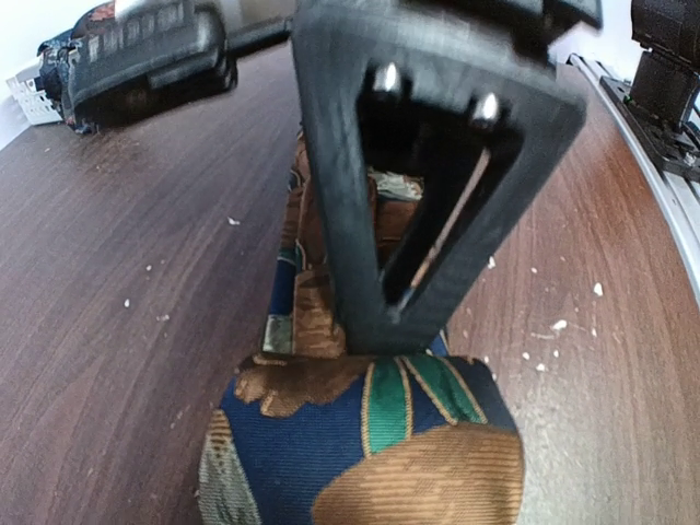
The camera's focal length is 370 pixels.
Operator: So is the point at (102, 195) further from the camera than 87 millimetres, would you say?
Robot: yes
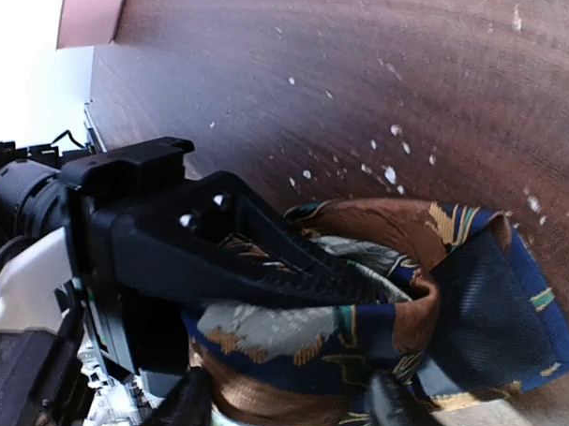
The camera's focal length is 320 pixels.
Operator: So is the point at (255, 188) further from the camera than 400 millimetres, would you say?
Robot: no
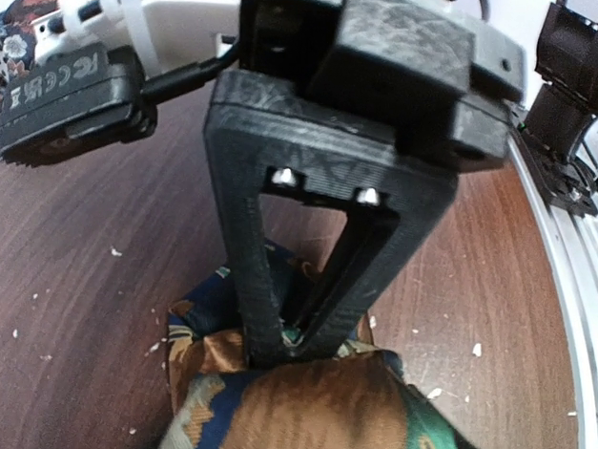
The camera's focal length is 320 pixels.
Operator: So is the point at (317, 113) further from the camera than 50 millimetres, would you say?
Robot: yes
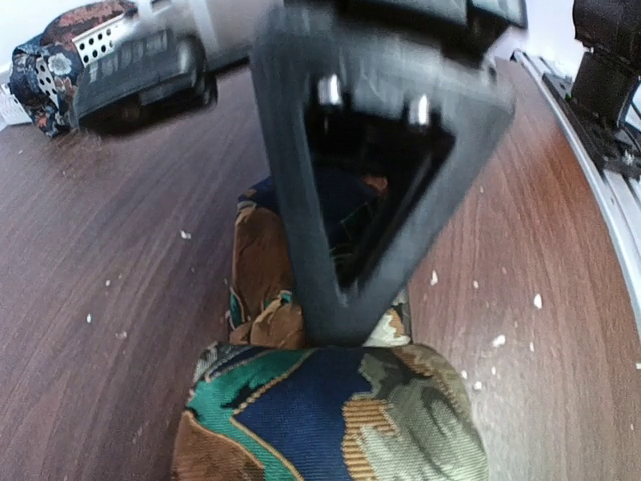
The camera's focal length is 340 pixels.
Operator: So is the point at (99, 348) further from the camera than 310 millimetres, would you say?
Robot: no
